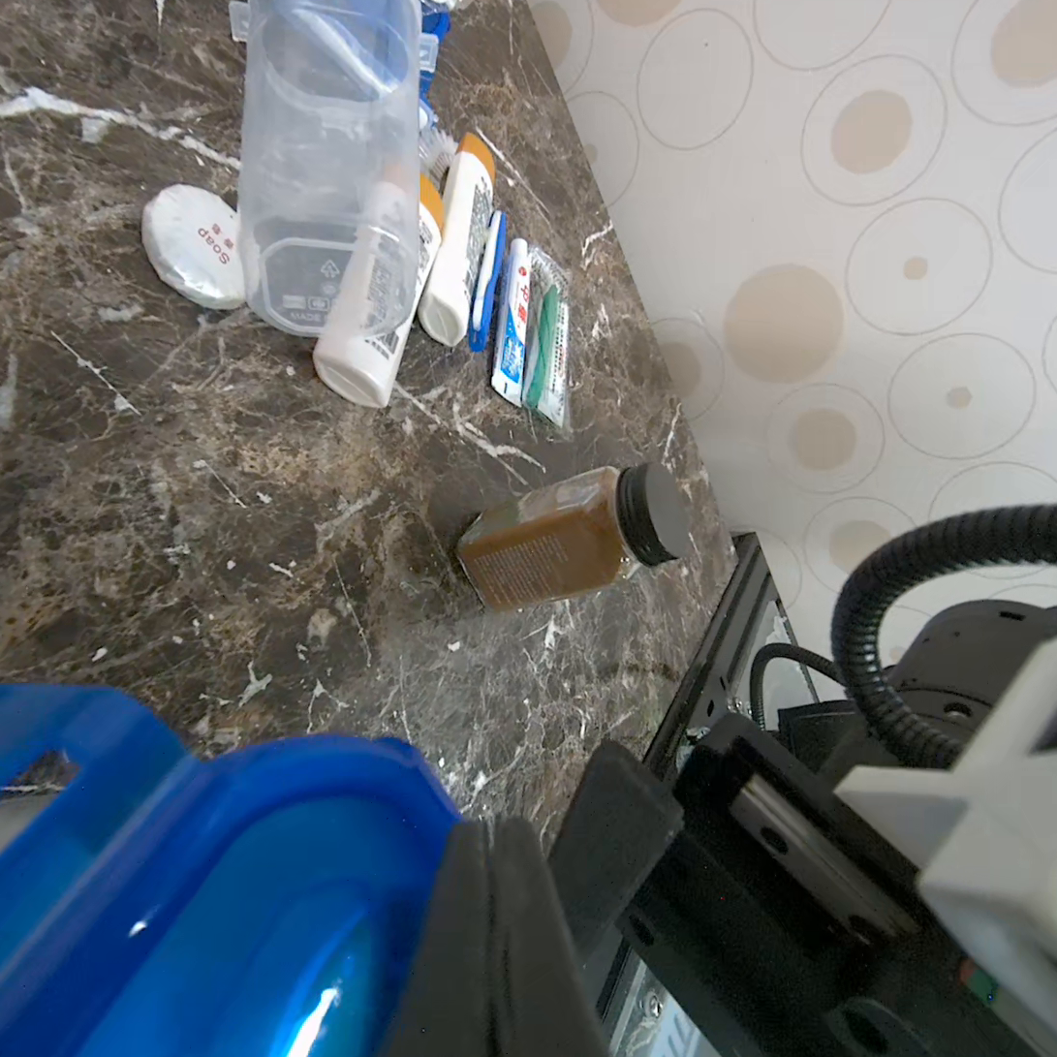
**Question:** How long is the brown jar in actual size?
**Answer:** 4.3 inches

**Question:** Of the toothpaste tube located at (510,337) and the brown jar, which lies nearer to the camera?
**Answer:** the brown jar

